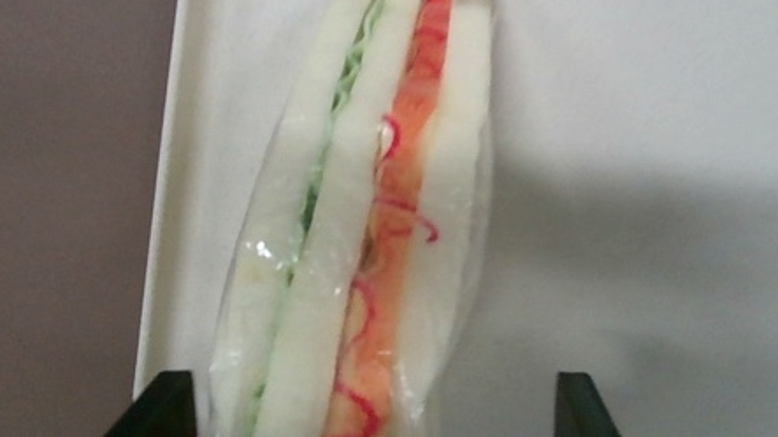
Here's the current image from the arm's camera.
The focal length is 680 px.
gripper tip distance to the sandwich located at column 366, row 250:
4.1 cm
